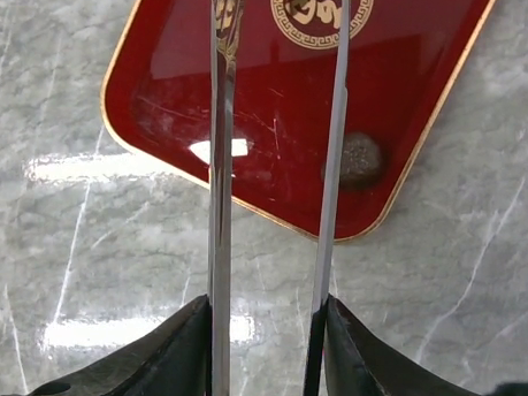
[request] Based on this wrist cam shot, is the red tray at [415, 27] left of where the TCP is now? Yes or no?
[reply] No.
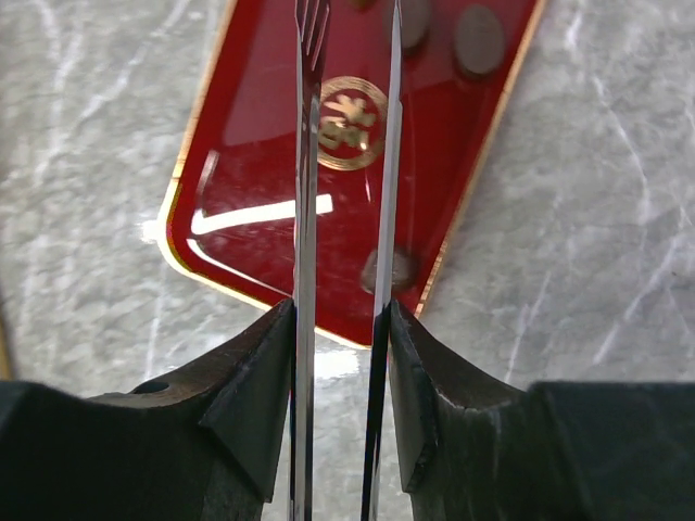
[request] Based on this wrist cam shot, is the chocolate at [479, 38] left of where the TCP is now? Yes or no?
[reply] No.
